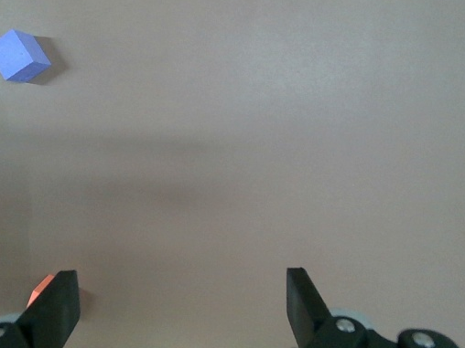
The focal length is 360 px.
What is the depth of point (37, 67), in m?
0.602
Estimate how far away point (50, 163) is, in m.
0.659
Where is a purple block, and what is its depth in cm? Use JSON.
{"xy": [18, 54], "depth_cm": 57.0}
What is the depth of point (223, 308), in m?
0.671
